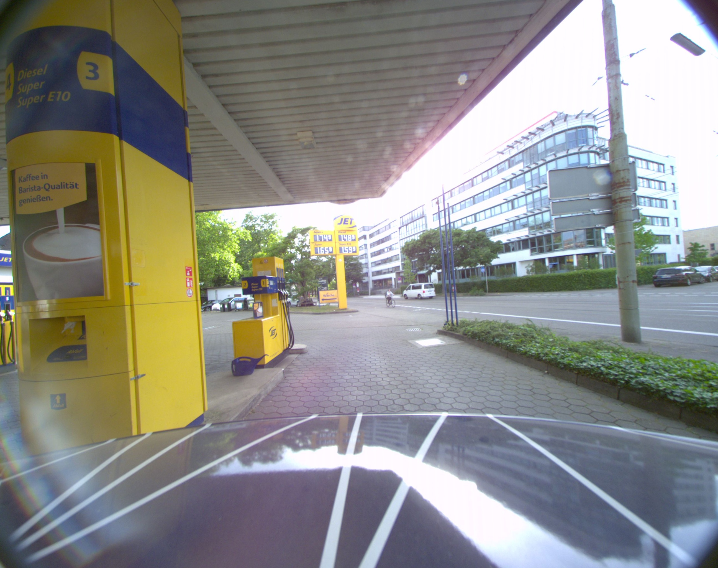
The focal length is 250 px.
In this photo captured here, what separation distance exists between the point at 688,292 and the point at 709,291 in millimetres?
1187

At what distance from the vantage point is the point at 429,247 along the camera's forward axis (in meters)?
39.0

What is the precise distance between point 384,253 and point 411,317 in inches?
2388

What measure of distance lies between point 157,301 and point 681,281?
3317 cm

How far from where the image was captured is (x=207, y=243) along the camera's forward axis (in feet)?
113

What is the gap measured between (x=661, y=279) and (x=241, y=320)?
34.4 metres

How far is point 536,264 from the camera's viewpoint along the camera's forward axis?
32.1 meters

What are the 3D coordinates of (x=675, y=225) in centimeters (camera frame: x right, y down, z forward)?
(5657, -1088, 4525)

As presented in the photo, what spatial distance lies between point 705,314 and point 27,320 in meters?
17.2

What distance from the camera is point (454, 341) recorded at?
7.30m

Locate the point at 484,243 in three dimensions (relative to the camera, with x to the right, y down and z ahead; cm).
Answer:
(1500, -516, 3035)

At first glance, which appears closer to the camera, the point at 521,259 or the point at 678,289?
the point at 678,289

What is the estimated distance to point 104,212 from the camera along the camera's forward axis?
188cm

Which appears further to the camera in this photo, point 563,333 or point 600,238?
point 600,238

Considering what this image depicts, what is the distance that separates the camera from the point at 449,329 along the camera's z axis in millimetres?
8207

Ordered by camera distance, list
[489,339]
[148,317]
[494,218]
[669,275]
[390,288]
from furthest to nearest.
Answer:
1. [390,288]
2. [494,218]
3. [669,275]
4. [489,339]
5. [148,317]

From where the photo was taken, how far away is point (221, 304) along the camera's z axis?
89.3ft

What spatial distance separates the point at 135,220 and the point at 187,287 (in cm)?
79

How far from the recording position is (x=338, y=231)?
2084 centimetres

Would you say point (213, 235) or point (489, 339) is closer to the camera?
point (489, 339)

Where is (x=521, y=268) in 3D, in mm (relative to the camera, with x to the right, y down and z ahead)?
(23694, -2769, 37056)

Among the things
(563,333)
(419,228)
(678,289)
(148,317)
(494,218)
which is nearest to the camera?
(148,317)

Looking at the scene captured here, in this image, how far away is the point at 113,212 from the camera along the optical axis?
194 cm
